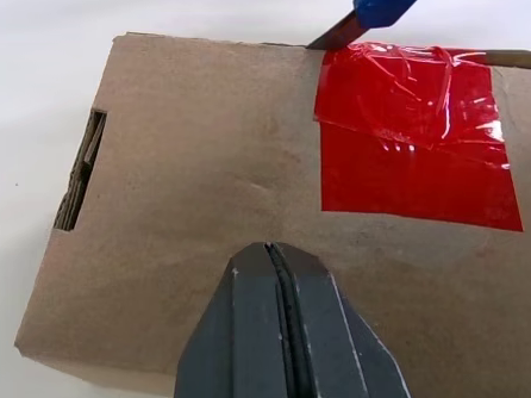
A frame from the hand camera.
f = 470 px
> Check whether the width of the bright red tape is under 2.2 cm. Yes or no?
No.
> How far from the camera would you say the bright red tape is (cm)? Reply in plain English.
The distance between the lens and the bright red tape is 11.5 cm.
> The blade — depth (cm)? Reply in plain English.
The blade appears at a camera distance of 12.7 cm.
